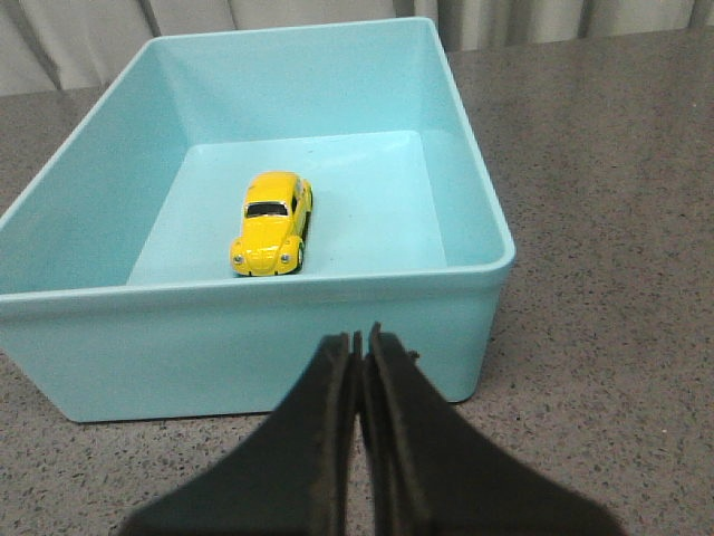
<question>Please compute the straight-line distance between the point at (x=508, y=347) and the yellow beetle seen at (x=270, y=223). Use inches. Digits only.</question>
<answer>6.7</answer>
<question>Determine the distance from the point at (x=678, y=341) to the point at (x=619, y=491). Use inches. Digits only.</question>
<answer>4.1</answer>
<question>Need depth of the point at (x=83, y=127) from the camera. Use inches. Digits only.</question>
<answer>13.5</answer>
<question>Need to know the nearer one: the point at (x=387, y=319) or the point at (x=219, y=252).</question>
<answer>point at (x=387, y=319)</answer>
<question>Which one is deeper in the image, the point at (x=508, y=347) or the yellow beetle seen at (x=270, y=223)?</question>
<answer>yellow beetle seen at (x=270, y=223)</answer>
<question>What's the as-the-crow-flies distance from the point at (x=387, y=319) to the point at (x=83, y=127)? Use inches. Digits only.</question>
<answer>9.3</answer>
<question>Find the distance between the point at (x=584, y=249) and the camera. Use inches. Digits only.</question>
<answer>14.7</answer>
